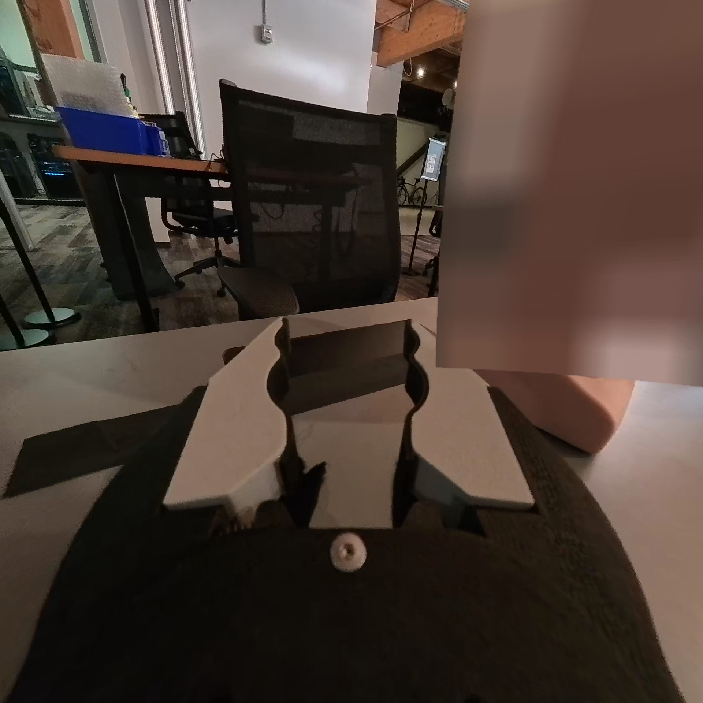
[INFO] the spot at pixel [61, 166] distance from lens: 405.7 cm.
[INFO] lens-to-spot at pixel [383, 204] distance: 81.8 cm.
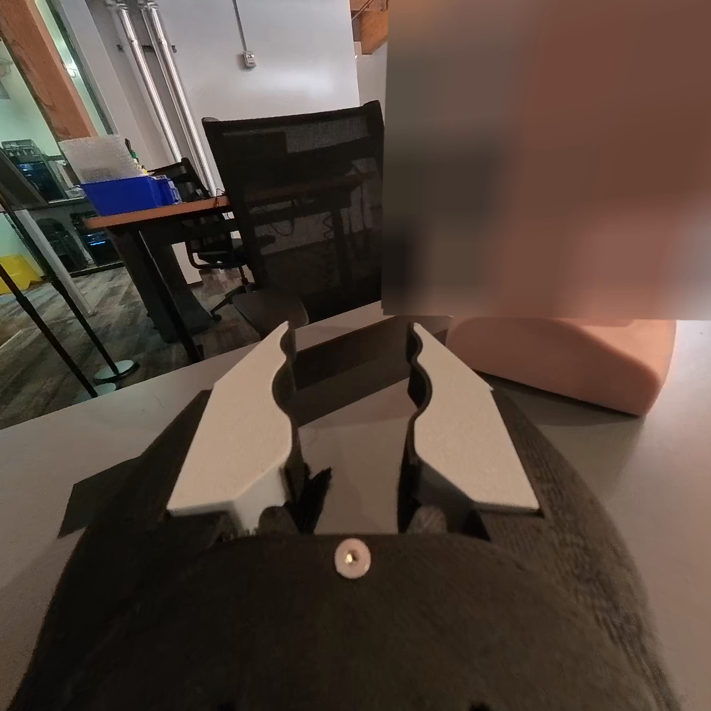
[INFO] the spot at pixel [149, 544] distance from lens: 5.5 cm.
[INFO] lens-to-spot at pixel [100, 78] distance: 248.1 cm.
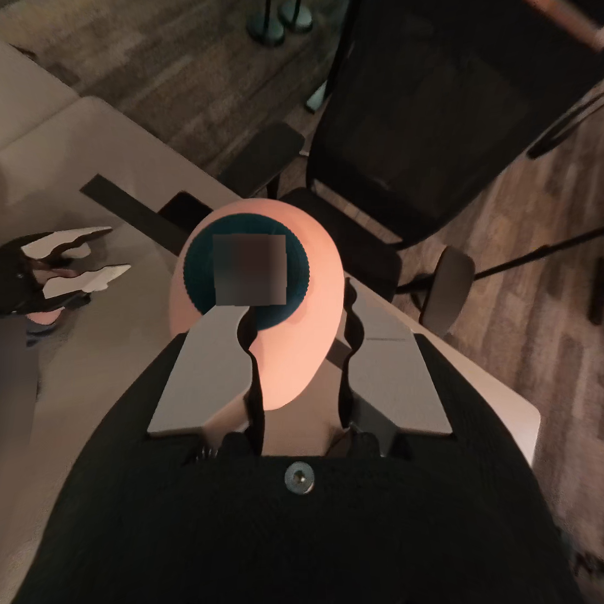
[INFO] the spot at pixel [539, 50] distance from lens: 45.5 cm.
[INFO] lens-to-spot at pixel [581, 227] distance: 193.2 cm.
